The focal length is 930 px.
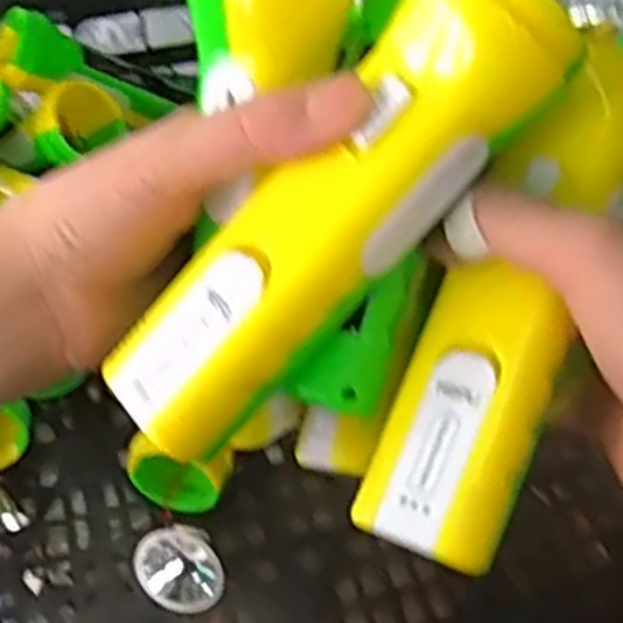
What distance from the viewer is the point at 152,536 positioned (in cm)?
45.4

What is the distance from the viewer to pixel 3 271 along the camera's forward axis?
0.276 meters

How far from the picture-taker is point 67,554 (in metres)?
0.483

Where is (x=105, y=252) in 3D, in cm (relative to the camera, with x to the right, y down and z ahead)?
(-6.2, -1.8, 28.2)

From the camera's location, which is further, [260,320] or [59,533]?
[59,533]

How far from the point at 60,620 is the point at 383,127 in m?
0.324

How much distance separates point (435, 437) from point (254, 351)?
0.187 ft

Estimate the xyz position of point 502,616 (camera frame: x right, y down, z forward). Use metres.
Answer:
(0.093, 0.149, 0.452)

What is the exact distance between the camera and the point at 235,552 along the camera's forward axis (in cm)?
48.1

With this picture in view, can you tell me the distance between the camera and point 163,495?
1.585ft

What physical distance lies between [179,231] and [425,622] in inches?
10.36

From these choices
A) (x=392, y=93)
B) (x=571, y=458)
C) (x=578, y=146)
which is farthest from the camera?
(x=571, y=458)

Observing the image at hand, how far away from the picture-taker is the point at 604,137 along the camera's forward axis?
27.5 cm

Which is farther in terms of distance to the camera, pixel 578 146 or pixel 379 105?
pixel 578 146

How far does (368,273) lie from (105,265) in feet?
0.268

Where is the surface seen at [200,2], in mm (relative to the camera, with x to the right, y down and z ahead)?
(-32, -90, 275)

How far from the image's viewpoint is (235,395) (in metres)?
0.265

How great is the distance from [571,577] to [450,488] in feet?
0.782

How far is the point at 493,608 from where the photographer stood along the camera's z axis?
1.491 ft

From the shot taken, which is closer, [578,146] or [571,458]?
[578,146]

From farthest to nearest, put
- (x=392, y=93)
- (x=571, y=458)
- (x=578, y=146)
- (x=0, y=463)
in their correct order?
(x=571, y=458) > (x=0, y=463) > (x=578, y=146) > (x=392, y=93)

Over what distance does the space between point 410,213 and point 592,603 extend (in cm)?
27.9

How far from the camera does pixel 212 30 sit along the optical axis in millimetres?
273
